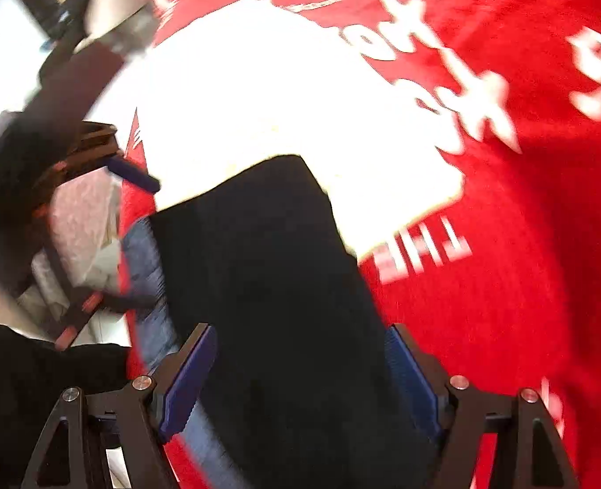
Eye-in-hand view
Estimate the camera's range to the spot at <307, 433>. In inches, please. The camera is 7.0 in from the spot at <307, 433>.
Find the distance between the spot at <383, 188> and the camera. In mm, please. 239 mm from the camera.
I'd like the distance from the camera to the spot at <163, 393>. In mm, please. I'd estimate 67 mm.
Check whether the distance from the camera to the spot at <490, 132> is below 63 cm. Yes.
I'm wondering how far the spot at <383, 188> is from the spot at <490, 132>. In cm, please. Around 20.8 cm, point to point.
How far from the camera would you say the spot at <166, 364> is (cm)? It's 8.1 cm away.
